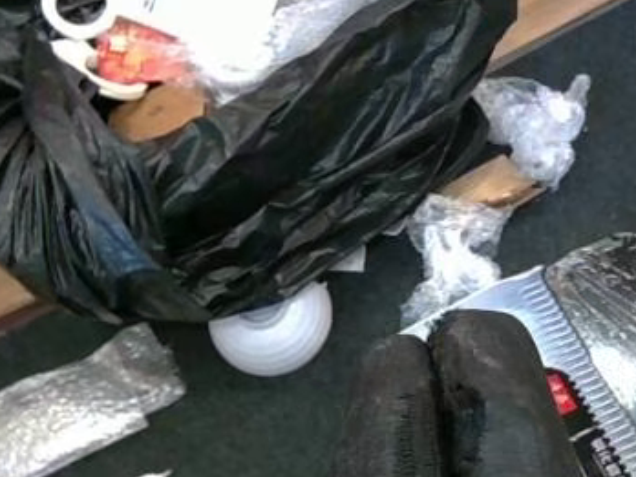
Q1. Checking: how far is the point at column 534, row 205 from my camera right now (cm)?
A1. 69.6

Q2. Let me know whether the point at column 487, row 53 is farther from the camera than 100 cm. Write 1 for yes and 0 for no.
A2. 0

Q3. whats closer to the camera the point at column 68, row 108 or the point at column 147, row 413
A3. point at column 68, row 108

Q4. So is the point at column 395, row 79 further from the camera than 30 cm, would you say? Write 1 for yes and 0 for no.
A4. 1

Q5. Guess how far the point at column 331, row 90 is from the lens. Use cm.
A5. 59.0

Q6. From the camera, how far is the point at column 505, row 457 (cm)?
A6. 6.7

